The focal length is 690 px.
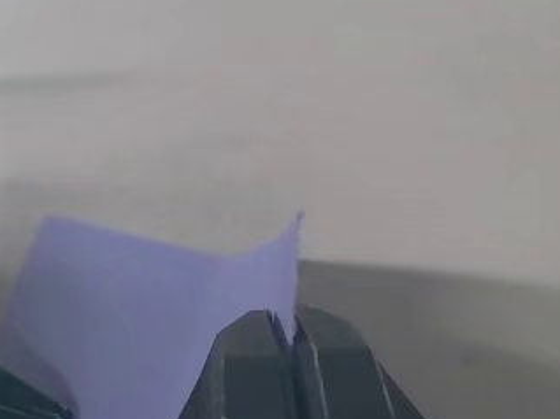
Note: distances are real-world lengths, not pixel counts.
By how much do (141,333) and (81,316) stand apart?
0.020 meters

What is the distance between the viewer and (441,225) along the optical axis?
0.130m

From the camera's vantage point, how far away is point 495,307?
0.120 m

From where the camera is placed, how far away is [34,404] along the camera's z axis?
5.57 inches

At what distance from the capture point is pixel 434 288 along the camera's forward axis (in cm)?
12.6

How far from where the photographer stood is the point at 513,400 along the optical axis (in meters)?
0.111

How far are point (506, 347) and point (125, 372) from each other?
0.252 ft

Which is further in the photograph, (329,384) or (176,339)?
(176,339)

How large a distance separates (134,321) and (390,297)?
0.186ft

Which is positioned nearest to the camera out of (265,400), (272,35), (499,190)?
(265,400)

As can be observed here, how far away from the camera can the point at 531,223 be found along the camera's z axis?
0.403ft

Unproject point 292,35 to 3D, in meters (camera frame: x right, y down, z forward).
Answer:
(0.003, -0.043, 0.175)

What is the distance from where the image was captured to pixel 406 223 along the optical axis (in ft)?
0.438

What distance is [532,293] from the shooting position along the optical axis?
11.8 centimetres

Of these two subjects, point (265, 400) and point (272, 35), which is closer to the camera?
point (265, 400)

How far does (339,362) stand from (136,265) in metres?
0.091

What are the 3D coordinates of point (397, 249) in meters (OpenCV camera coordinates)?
(0.022, 0.008, 0.132)

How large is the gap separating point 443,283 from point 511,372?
0.020m

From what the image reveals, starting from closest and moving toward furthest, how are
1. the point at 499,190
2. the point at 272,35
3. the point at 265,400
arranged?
the point at 265,400 < the point at 499,190 < the point at 272,35

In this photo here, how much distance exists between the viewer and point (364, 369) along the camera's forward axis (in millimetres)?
75

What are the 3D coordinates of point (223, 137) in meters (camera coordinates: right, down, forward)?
(-0.014, -0.017, 0.168)

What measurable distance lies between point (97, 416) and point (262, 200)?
0.194 feet
